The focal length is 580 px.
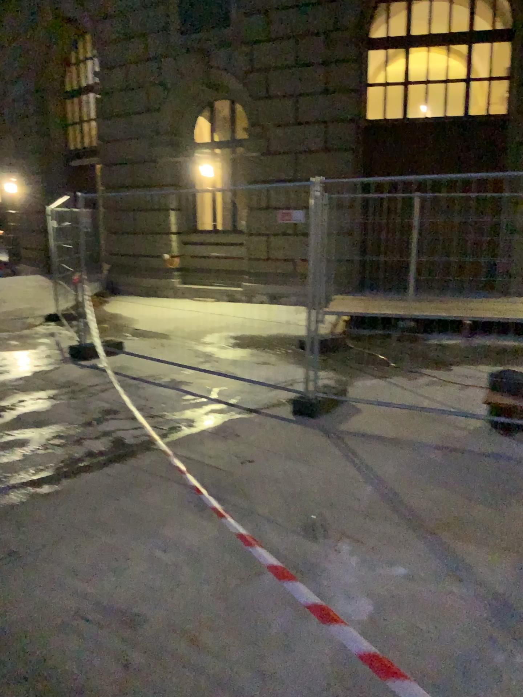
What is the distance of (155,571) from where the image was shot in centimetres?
263

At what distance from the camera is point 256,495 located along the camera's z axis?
3.43m

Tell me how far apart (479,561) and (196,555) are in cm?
135

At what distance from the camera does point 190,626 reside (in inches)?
89.1

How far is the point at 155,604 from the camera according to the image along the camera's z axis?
2.39 metres

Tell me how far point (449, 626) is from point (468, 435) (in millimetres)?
2304

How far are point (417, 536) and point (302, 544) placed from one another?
600 millimetres

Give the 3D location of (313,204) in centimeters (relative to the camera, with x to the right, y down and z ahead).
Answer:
(43, -110, 467)

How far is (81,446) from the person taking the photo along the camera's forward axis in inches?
164

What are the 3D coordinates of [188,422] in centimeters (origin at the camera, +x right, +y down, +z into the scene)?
(-60, 67, 477)

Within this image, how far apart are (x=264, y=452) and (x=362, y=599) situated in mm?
1757

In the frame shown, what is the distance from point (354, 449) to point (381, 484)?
599 millimetres

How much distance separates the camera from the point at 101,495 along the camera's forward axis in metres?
3.40

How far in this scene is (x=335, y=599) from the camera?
2.44 m

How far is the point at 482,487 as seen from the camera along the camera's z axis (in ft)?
11.7

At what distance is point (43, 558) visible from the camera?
8.98 ft

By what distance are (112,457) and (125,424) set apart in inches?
26.7

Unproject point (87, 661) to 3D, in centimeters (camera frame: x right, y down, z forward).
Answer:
(-62, 115, 208)
